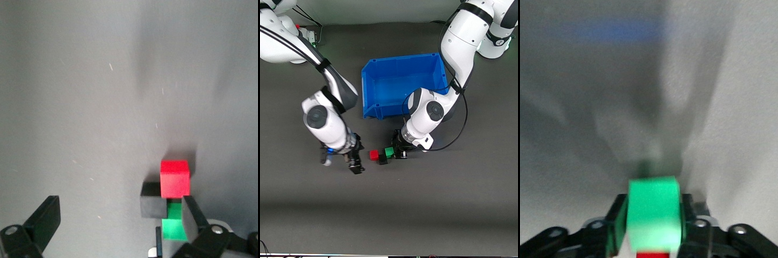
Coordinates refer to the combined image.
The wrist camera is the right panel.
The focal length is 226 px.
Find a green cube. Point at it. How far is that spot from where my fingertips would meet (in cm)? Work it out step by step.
Where the fingertips would meet: pixel (655, 216), depth ≈ 16.4 cm
Green cube: pixel (653, 213), depth ≈ 14.0 cm
Forward = object depth - fingertip depth = 14.0 - 16.4 = -2.4 cm
Right of the fingertips ≈ 0.0 cm
Down from the fingertips ≈ -1.1 cm
Distance = sqrt(forward^2 + right^2 + down^2) = sqrt((-2.4)^2 + 0.0^2 + (-1.1)^2) = 2.6 cm
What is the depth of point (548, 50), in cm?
11.2
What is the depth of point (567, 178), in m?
0.163
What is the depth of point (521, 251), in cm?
9.7
